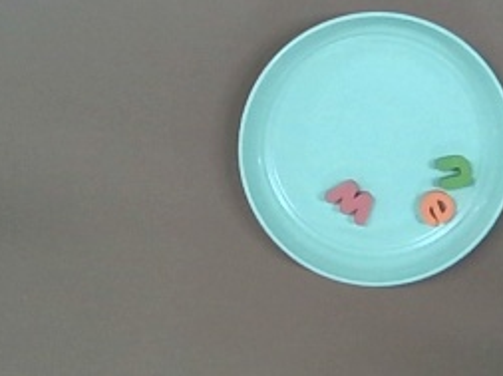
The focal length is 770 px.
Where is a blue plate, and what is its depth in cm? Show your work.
Location: (368, 96)
Opposite edges: (377, 12), (377, 285)
Size in pixels = 285 − 12 = 273 px
Actual size ≈ 19.9 cm
Distance = focal length × actual size / size in pixels = 770 × 19.9 / 273 = 56.1 cm
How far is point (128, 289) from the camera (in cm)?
60.2
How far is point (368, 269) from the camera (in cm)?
57.5
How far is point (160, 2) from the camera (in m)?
0.560
